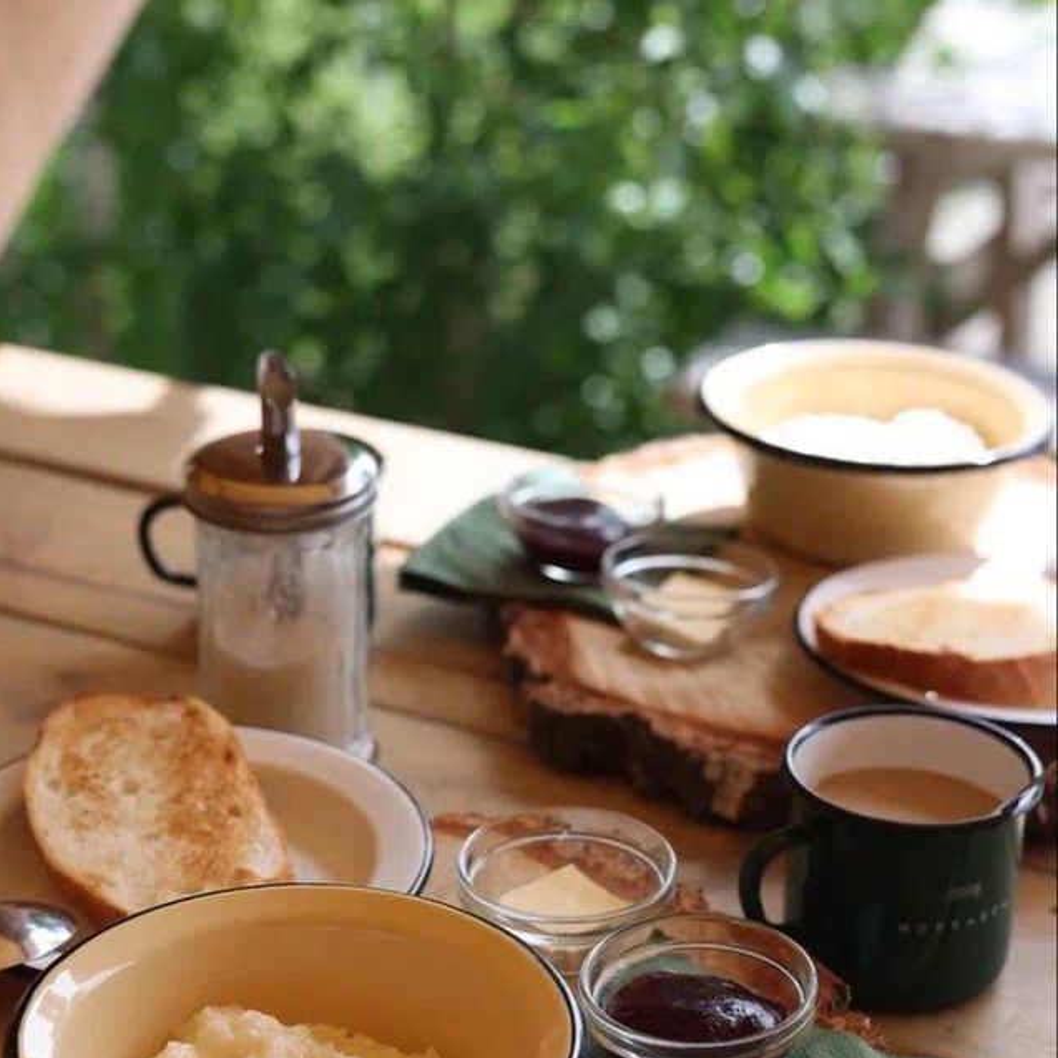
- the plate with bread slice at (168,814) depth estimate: 1.113 m
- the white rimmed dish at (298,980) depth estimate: 0.981 m
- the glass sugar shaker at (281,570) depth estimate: 1.174 m
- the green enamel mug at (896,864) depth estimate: 1.064 m
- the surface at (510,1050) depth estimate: 0.945 m
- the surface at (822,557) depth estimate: 1.348 m
